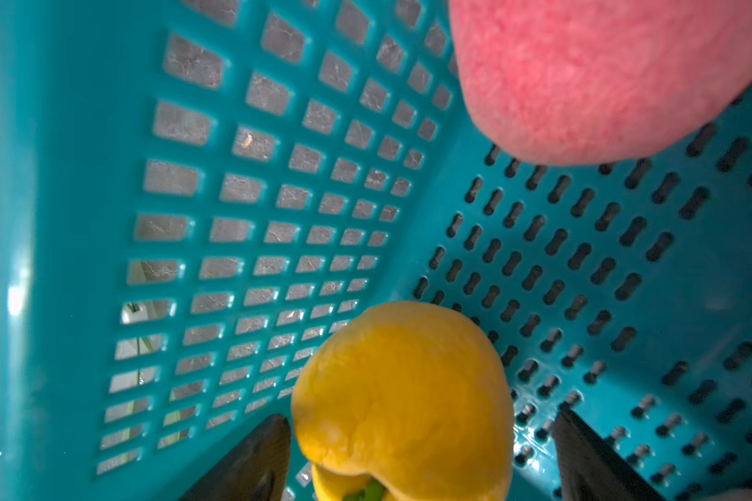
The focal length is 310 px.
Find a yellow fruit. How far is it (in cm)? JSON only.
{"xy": [403, 412], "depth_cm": 7.8}
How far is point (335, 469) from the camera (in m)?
0.080
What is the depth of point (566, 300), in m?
0.114
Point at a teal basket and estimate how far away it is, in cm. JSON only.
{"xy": [250, 176], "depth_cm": 7.1}
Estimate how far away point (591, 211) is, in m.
0.107
